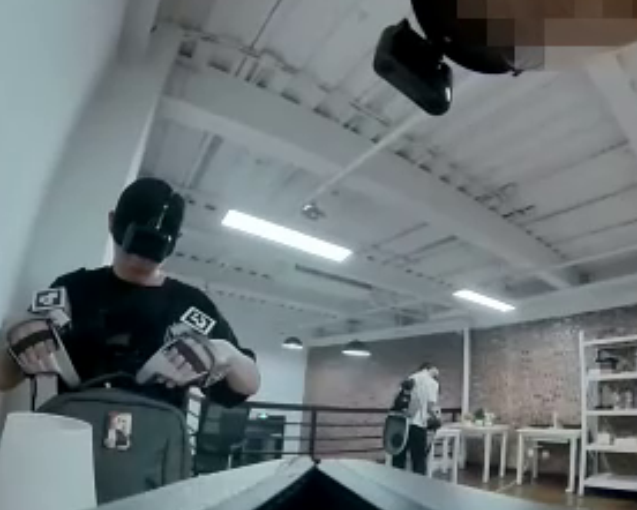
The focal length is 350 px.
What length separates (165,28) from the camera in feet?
5.52

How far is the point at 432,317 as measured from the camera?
5457 mm

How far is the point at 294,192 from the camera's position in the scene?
11.125 ft

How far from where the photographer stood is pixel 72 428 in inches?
14.04

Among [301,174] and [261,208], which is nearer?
[301,174]

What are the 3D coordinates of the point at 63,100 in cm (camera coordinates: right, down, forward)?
(-82.2, -52.9, 95.0)

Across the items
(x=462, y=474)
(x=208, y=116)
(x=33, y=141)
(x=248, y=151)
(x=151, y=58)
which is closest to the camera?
(x=33, y=141)

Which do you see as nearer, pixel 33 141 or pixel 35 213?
pixel 33 141

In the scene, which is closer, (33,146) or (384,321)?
(33,146)

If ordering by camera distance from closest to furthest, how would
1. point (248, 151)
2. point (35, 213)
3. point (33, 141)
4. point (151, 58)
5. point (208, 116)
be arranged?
point (33, 141), point (35, 213), point (151, 58), point (208, 116), point (248, 151)

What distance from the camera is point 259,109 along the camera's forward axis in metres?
2.10

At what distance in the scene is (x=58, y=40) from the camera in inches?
28.69

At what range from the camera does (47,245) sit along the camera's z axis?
1.08 m

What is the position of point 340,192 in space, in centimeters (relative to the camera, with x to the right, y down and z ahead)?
(20.5, -58.5, 325.1)

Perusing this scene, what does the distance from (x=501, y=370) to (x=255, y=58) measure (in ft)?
17.33

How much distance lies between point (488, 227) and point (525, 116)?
1244mm

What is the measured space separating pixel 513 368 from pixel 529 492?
1887mm

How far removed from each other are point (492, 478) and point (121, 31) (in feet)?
19.56

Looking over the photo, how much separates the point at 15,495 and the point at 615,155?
346.2 centimetres

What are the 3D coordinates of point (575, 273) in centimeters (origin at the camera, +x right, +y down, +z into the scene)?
(352.9, 17.8, 419.5)

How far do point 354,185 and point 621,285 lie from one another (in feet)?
13.27

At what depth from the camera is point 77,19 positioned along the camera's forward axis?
790 mm

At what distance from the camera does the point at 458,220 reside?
2897 mm
